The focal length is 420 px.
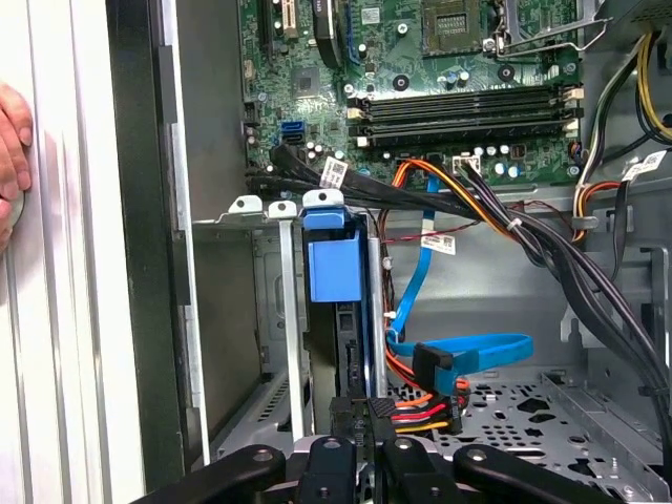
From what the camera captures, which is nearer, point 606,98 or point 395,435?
point 395,435

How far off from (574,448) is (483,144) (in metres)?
0.20

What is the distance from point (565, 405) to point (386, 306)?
0.444 ft

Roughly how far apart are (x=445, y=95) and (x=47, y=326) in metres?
0.40

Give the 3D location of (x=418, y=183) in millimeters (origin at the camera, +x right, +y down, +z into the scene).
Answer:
(63, -54, 308)

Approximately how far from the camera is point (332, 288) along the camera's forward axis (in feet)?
0.59

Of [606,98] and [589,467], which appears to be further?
[606,98]

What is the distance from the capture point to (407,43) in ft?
1.01

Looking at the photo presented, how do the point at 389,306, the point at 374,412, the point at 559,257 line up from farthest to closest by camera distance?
the point at 389,306, the point at 559,257, the point at 374,412

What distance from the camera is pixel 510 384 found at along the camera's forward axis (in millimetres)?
319

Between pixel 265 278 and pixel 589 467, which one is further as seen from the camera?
pixel 265 278

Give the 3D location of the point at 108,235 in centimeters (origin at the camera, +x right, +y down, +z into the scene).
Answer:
(-19.9, -1.8, 36.6)

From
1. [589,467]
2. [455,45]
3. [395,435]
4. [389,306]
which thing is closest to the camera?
[395,435]

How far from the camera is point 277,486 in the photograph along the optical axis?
3.88 inches

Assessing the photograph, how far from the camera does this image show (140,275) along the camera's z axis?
0.17 meters

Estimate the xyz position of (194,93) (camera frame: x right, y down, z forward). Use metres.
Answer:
(-0.076, -0.090, 0.228)

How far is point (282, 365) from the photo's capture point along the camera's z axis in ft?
1.12

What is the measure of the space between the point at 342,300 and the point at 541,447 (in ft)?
0.48

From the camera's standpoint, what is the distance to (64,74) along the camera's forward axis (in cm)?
36.3

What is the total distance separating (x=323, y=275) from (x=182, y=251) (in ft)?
0.20

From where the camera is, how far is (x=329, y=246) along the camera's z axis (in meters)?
0.18

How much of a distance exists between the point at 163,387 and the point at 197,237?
0.09m

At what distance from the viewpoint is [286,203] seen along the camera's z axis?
18.2cm
